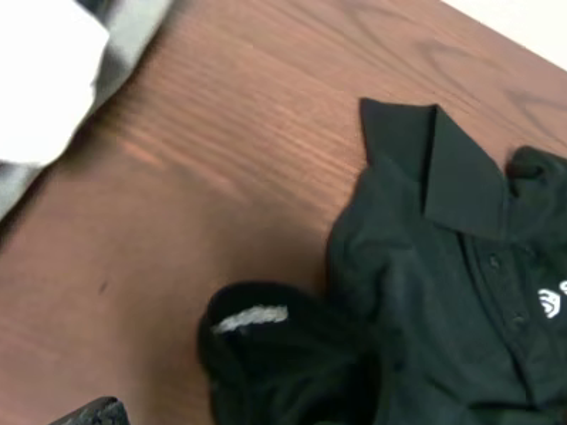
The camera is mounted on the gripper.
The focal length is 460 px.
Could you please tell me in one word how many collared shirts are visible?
One
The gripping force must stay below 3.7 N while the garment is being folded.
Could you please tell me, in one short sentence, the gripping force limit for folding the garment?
The gripping force must stay below 3.7 N.
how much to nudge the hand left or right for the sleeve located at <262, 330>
left by 49 mm
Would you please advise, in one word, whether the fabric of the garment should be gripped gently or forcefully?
Gently
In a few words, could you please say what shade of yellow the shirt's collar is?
The collar is black, not yellow.
